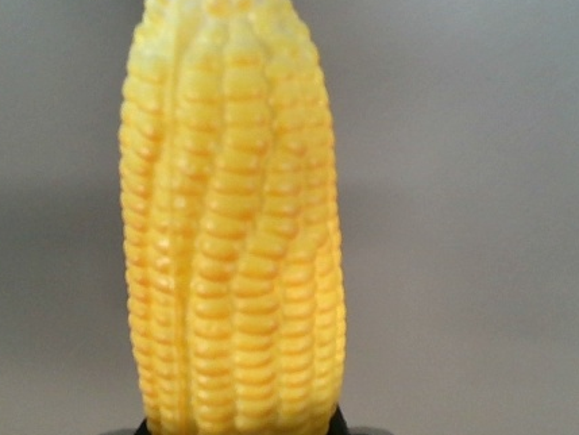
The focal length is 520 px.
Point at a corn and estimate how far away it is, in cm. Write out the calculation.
Position in the image: (230, 165)
Endpoints: (123, 213), (335, 199)
Size in the image = √((335 − 123)² + (213 − 199)²) = 212 px
Real size ≈ 4.3 cm
Depth = focal length × real size ÷ size in the image = 520 × 4.3 ÷ 212 = 10.5 cm
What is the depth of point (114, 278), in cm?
29.0
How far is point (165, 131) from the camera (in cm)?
9.8
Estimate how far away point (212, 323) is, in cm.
10.7
